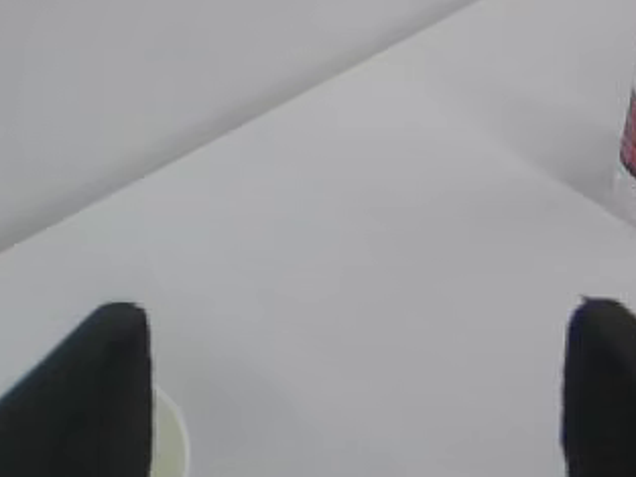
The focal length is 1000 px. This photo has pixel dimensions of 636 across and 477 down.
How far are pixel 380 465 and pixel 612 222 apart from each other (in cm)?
22.1

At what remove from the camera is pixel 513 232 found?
0.61 m

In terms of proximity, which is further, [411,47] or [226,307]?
[411,47]

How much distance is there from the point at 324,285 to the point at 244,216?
7.7cm

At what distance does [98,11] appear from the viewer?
582 millimetres

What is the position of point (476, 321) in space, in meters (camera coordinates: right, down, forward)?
(0.089, 0.046, 0.570)

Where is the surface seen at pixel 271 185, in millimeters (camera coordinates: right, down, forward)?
(-31, -35, 654)

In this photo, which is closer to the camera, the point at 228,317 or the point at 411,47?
the point at 228,317

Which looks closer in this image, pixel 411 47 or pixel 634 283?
pixel 634 283

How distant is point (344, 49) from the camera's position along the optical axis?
737mm

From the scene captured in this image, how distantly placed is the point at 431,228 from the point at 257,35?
181 mm

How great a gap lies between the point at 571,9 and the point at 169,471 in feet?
1.74

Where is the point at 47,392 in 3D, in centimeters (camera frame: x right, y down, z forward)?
(-2.6, 1.5, 9.9)

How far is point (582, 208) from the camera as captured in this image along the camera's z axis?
2.060 feet

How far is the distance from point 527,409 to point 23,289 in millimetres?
296

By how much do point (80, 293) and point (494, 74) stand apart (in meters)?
0.34

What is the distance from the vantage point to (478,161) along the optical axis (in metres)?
0.66

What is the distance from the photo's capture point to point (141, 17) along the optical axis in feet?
1.98

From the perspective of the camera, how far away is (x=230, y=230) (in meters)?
0.63

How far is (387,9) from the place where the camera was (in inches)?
29.11

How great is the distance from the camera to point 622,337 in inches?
4.17
